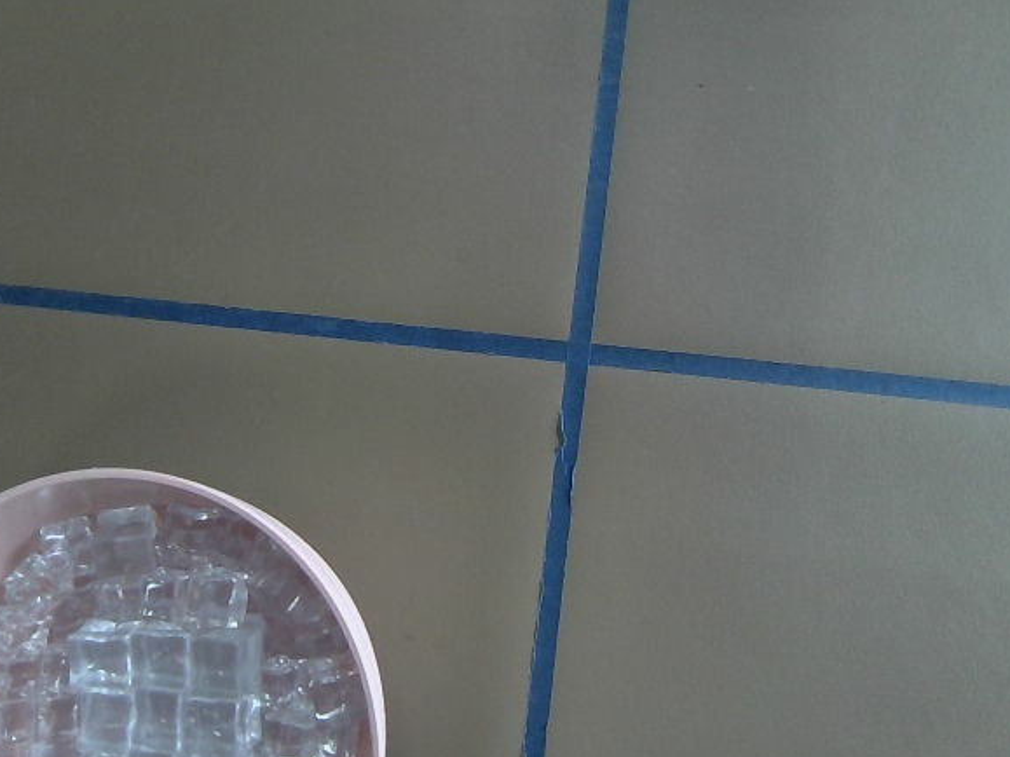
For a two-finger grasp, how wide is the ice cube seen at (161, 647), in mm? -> 24 millimeters
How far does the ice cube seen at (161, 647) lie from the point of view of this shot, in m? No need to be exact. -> 0.33 meters
